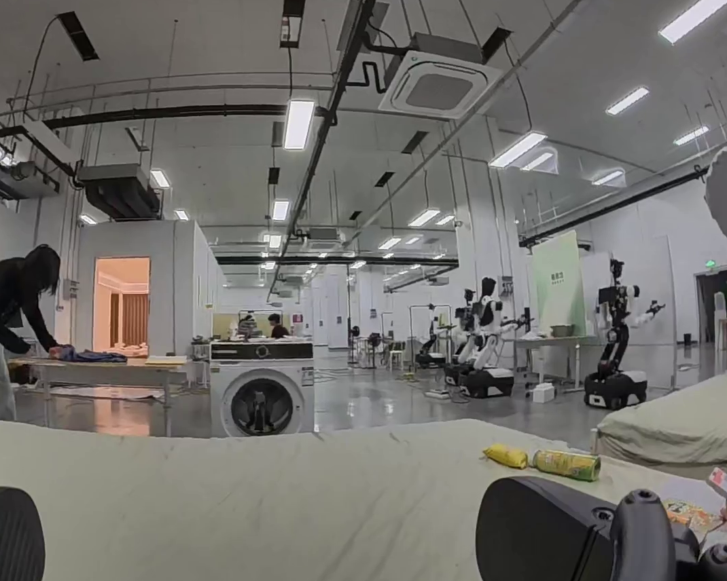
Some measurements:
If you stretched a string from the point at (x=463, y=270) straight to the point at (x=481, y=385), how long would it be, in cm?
336
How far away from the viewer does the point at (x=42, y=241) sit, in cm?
504
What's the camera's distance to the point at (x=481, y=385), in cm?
484
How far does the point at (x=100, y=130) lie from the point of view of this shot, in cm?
581
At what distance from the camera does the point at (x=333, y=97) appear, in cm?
433
